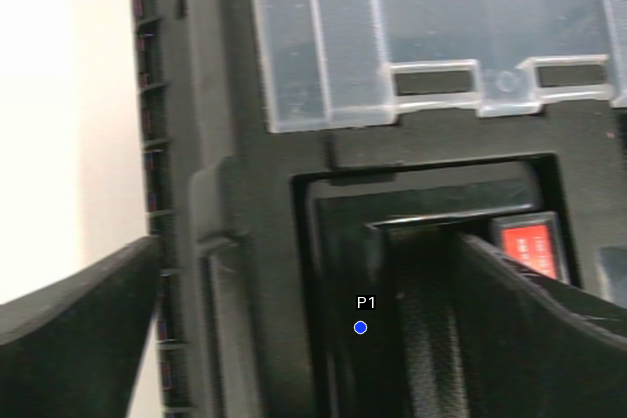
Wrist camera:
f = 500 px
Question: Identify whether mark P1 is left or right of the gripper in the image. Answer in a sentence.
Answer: To center on mark P1, the arm must translate right.

